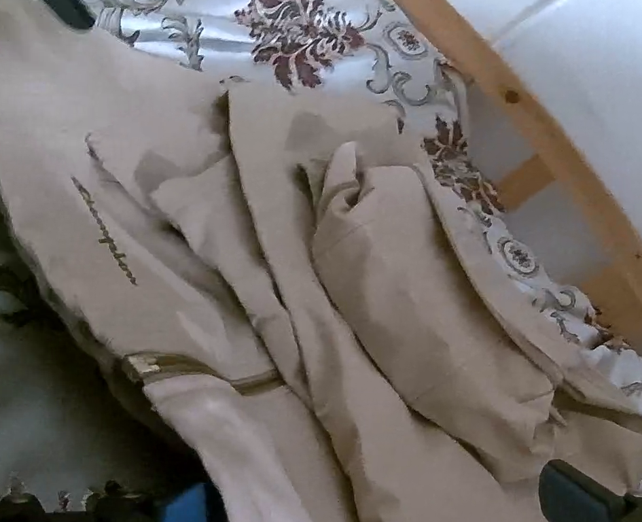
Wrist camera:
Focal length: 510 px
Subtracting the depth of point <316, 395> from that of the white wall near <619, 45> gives 347 millimetres.
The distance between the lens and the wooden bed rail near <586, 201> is 638 millimetres.
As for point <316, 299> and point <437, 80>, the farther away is point <437, 80>.
